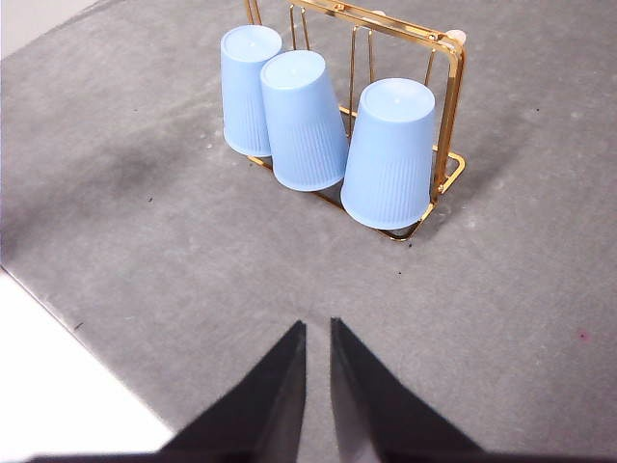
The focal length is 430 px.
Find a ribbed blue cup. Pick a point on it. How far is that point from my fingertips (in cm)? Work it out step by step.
Where the fingertips would meet: at (319, 334), depth ≈ 12.3 cm
Ribbed blue cup: at (387, 185), depth ≈ 34.7 cm
Forward = object depth - fingertip depth = 34.7 - 12.3 = 22.4 cm
Right of the fingertips ≈ 5.6 cm
Down from the fingertips ≈ -6.5 cm
Distance = √(forward² + right² + down²) = √(22.4² + 5.6² + (-6.5)²) = 24.0 cm
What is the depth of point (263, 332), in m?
0.39
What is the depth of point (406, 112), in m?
0.32
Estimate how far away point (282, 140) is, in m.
0.38
